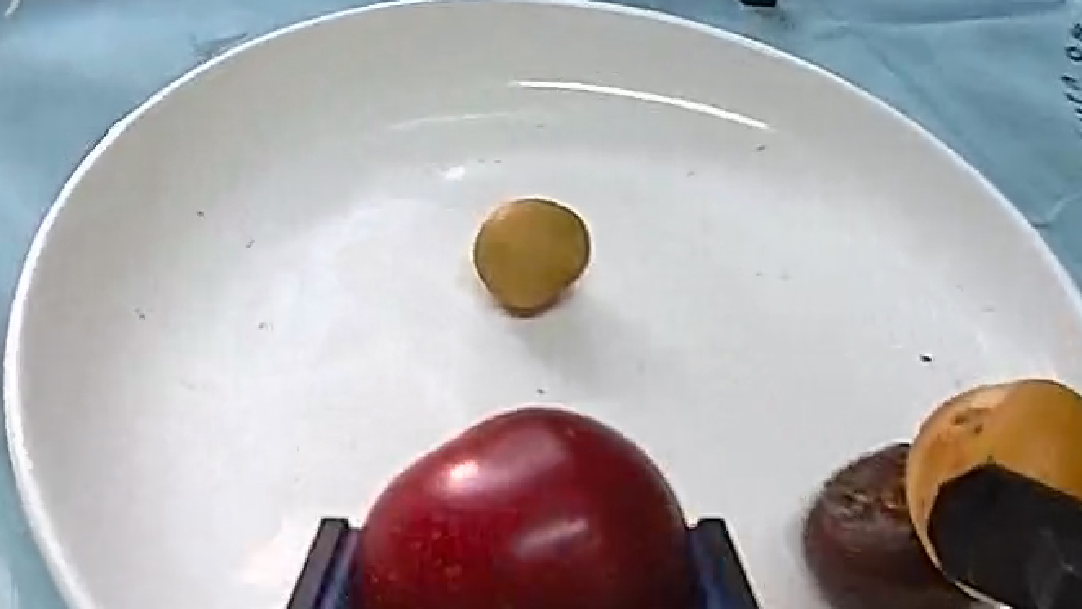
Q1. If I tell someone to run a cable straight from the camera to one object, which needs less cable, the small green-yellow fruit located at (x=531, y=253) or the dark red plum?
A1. The dark red plum

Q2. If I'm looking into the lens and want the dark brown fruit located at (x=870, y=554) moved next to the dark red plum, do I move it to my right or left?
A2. Right

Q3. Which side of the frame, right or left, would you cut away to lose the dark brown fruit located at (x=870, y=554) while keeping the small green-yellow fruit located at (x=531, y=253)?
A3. Right

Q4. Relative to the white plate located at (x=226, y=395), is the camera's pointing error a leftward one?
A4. No

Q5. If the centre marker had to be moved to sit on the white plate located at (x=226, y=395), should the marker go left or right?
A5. Left

